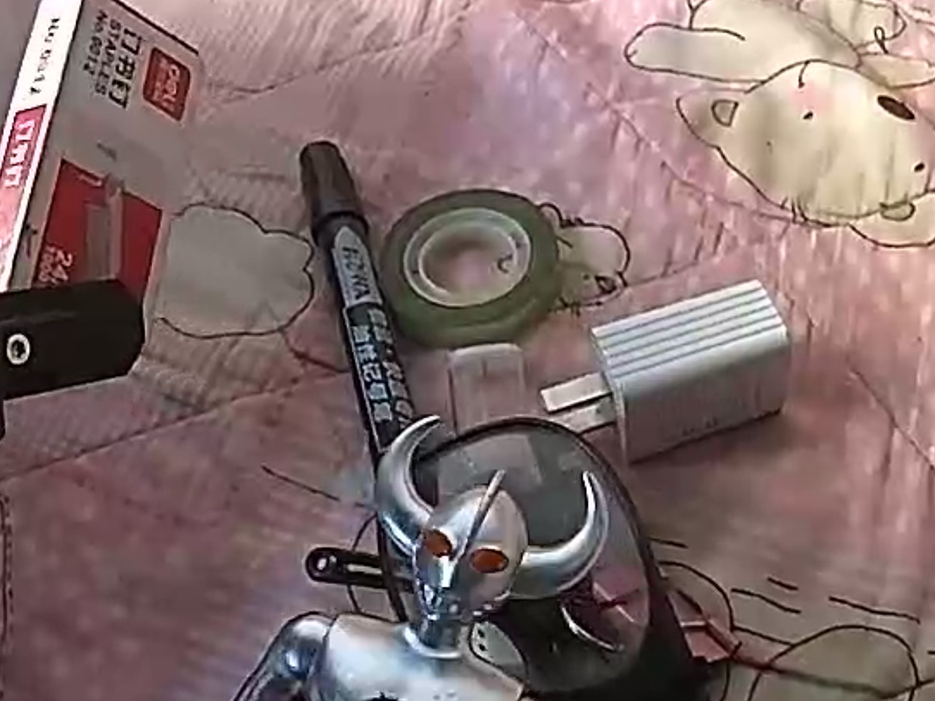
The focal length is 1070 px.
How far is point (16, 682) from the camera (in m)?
0.255
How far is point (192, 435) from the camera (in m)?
0.277
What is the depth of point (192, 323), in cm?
29.6
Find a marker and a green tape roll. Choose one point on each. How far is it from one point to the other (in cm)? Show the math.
Marker: pixel (321, 171), depth ~ 29.9 cm
Green tape roll: pixel (466, 265), depth ~ 27.5 cm
Difference in the image plane ~ 5.0 cm
Depth difference = 29.9 - 27.5 = 2.4 cm
Distance = sqrt(difference in the image plane**2 + depth difference**2) = sqrt(5.0**2 + 2.4**2) = 5.5 cm
